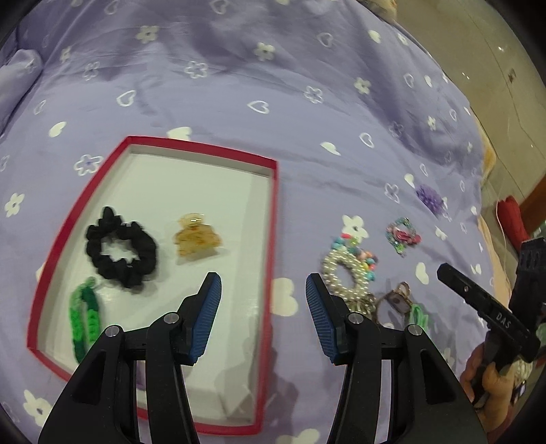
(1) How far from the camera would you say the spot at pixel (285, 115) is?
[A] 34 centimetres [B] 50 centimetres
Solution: [A] 34 centimetres
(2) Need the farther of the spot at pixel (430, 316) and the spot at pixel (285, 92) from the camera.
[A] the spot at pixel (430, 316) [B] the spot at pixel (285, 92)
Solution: [B] the spot at pixel (285, 92)
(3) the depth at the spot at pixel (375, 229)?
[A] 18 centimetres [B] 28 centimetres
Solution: [B] 28 centimetres
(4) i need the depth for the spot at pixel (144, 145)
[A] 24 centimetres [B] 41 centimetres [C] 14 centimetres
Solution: [A] 24 centimetres
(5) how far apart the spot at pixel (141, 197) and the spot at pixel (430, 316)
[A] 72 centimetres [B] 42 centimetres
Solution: [B] 42 centimetres
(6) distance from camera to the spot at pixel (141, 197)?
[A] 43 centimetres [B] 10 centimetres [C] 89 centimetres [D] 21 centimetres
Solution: [D] 21 centimetres
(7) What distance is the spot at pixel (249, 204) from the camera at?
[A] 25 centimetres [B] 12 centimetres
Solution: [A] 25 centimetres
